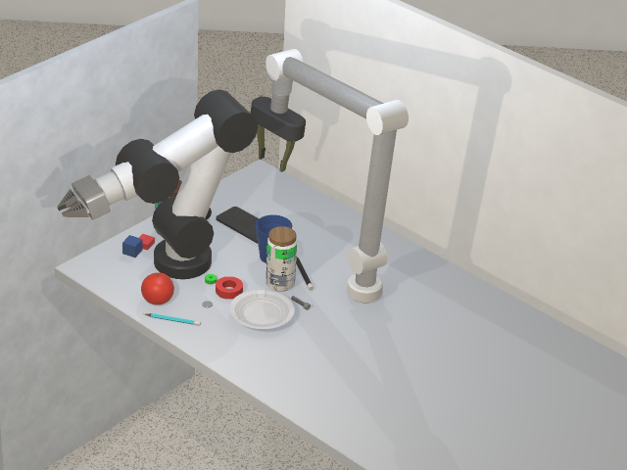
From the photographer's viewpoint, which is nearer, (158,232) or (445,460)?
(445,460)

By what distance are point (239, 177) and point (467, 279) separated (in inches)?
26.37

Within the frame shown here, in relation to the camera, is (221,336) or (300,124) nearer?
(221,336)

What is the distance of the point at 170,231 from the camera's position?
12.556 feet

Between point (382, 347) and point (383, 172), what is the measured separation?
1.264 feet

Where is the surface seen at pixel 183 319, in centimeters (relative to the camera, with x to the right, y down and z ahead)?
(-28.6, 18.7, 375.2)

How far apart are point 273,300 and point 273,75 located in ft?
1.711

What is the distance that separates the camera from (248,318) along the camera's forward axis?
12.378ft

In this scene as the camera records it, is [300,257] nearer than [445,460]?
No

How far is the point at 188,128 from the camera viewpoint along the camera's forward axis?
12.253ft

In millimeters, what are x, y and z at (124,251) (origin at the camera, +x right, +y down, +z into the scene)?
(-437, 37, 3949)

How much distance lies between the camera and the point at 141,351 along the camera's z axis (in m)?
4.703

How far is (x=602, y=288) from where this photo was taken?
381.4 centimetres

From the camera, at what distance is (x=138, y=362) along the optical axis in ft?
15.472

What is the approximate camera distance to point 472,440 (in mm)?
3482

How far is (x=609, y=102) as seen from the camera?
358.5 cm

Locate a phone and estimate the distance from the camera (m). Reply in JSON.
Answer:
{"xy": [239, 222], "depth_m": 4.071}

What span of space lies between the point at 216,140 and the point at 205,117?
5.8cm
